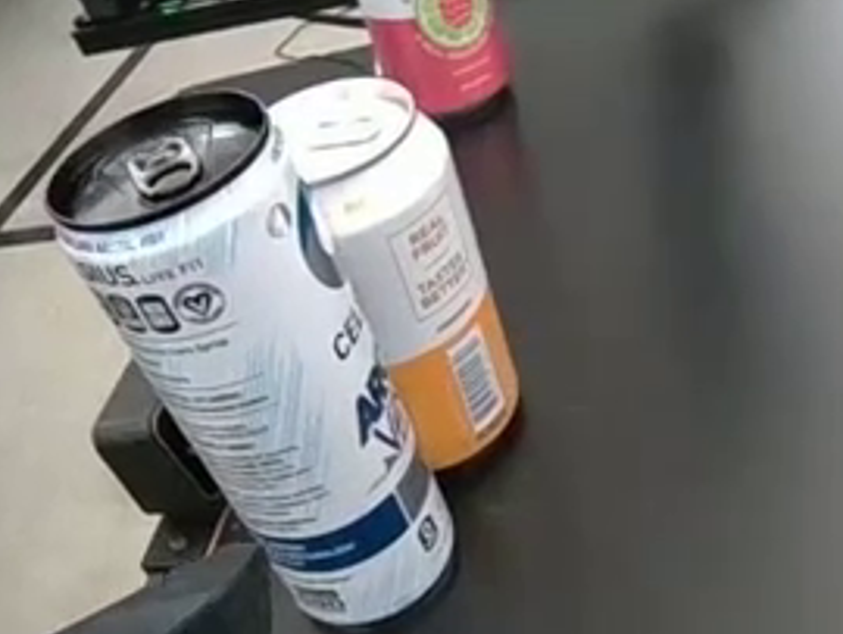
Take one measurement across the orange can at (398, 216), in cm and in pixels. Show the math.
Physical span ≈ 13.0 cm
Endpoints: (340, 82), (495, 440)
Span in the image = √((495 - 340)² + (440 - 82)²) = 390 px
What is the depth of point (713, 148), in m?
0.47
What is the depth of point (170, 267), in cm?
22.4
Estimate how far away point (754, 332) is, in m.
0.38
